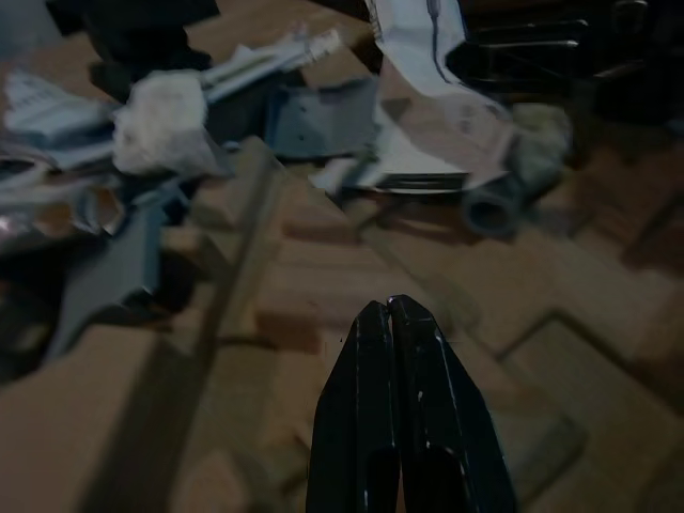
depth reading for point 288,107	28.6cm
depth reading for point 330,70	29.0cm
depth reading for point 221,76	26.7cm
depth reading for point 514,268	20.5cm
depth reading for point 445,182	22.8cm
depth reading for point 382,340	8.4cm
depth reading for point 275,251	20.6cm
